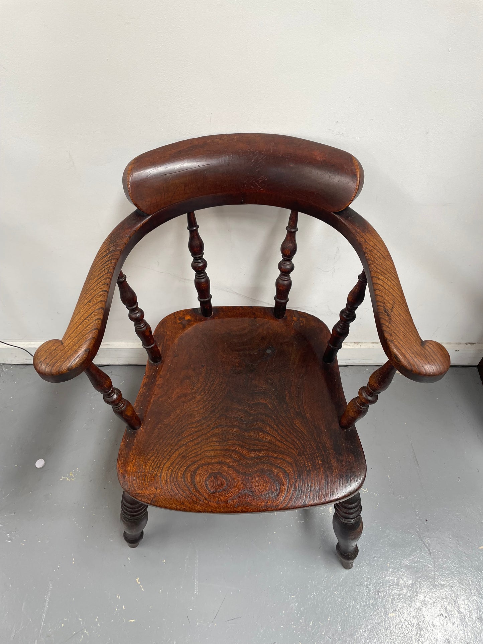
Whats the length of the chair backrest top rail
I need it in m. -> 0.411m.
Compared to 0.07m, is the turned spindle at (285, 266) wider? -> No.
In three-dimensional space, how far apart are the turned spindle at (285, 266) and the chair arm at (392, 304)? I need it in m. -> 0.287m.
What is the depth value of the chair backrest top rail? I need it in m. -> 0.845m.
